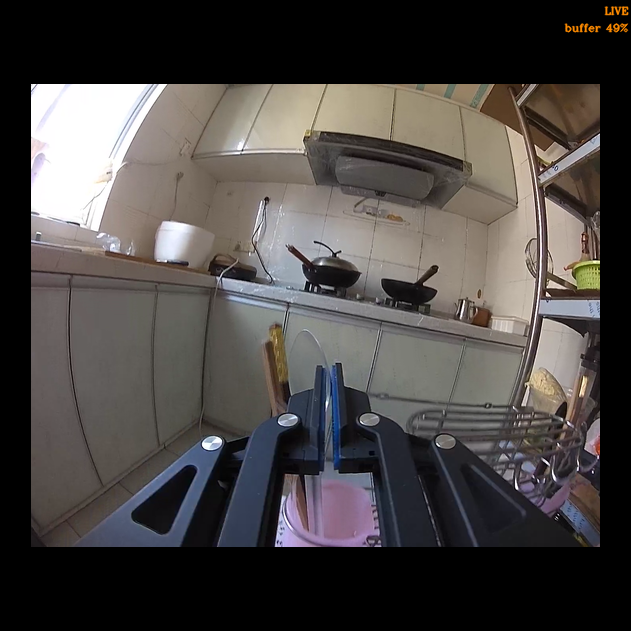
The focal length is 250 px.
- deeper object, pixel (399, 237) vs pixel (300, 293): pixel (399, 237)
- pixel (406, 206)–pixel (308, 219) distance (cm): 66
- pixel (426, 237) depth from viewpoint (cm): 142
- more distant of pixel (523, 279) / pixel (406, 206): pixel (406, 206)
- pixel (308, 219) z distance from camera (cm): 152
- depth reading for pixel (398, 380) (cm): 95
